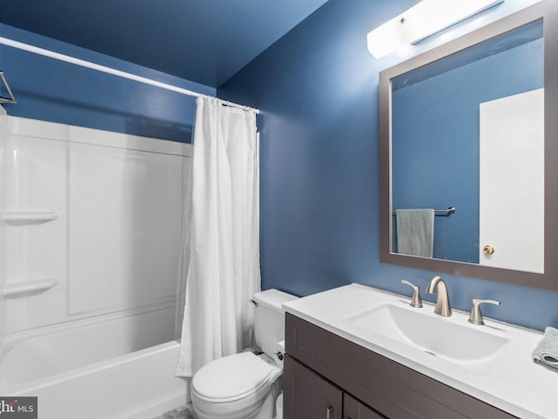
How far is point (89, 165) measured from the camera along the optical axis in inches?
85.5

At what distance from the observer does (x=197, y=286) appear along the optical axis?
5.92ft

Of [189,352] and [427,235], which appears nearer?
[427,235]

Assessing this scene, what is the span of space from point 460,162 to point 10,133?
270cm

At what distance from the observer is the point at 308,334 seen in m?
1.07

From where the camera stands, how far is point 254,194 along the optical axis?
2127mm

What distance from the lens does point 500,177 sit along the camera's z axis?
1.00m

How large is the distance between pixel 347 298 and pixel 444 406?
23.3 inches

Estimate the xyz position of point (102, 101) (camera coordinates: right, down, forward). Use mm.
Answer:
(-1472, -901, 2310)

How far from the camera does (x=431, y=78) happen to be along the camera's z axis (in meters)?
1.20

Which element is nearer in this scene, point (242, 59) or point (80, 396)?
point (80, 396)

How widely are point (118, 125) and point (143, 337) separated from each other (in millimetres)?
1824

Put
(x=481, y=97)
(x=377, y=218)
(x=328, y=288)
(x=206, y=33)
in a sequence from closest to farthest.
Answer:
(x=481, y=97), (x=377, y=218), (x=328, y=288), (x=206, y=33)

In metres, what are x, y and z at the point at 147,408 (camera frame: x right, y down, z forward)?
(-0.81, 1.23, 1.71)

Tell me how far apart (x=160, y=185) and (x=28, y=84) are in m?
1.13

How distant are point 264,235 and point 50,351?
1.71m

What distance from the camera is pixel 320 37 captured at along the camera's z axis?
1673mm

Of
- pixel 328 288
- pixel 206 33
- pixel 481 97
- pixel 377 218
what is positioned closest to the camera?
pixel 481 97

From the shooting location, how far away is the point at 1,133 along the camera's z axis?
5.49ft

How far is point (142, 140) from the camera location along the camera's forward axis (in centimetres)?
237

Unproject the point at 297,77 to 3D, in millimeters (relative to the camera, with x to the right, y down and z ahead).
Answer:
(126, -886, 1829)

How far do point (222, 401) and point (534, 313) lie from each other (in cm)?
130

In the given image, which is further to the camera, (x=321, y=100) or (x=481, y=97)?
(x=321, y=100)
